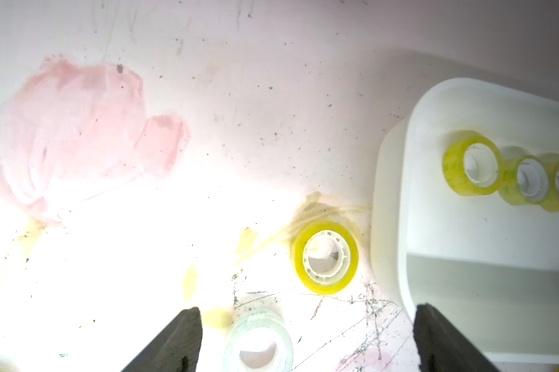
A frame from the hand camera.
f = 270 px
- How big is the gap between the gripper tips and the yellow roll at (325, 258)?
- 118 mm
